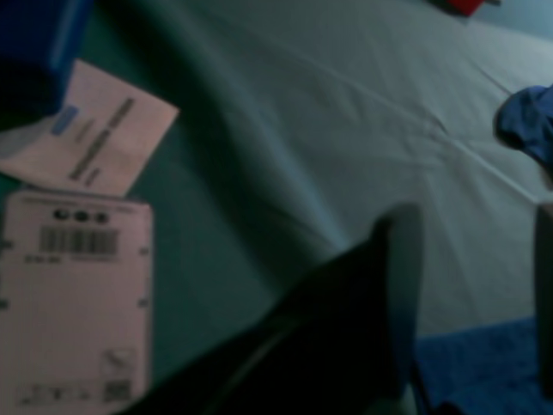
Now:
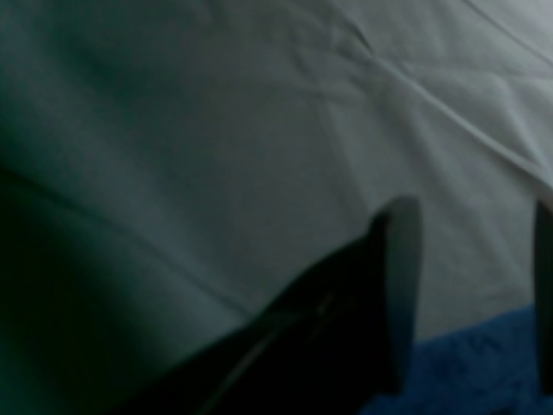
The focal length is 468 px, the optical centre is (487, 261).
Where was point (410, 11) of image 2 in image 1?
[472, 105]
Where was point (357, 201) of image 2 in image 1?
[443, 234]
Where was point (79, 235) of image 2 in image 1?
[303, 249]
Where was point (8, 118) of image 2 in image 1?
[269, 184]
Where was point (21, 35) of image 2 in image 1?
[271, 138]
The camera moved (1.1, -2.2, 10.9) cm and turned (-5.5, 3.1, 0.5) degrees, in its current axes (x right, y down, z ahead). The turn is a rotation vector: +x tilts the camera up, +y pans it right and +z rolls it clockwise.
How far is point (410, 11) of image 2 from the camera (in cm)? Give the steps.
Match in image 1: (472, 105)
Lens distortion: small
Without the rotation = (472, 105) rotated by (5.5, -3.1, -0.5) degrees = (444, 53)
Disparity in y = 53 - 11 = 42 px
Pixels from centre = 53 - 261 = -208 px
Depth = (focal length * move down - pixels from centre * move ahead) / disparity = (468 * (-2.2) - (-208) * 10.9) / 42 = (-1029.6 - (-2267.2)) / 42 = 1237.6 / 42 = 29.5 cm
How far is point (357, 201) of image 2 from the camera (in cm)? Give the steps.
Match in image 1: (443, 234)
Lens distortion: small
Without the rotation = (443, 234) rotated by (5.5, -3.1, -0.5) degrees = (416, 189)
Disparity in x = 416 - 357 = 59 px
Pixels from centre = 416 - 487 = -71 px
Depth = (focal length * move right - pixels from centre * move ahead) / disparity = (468 * 1.1 - (-71) * 10.9) / 59 = (514.8 - (-773.9)) / 59 = 1288.7 / 59 = 21.8 cm
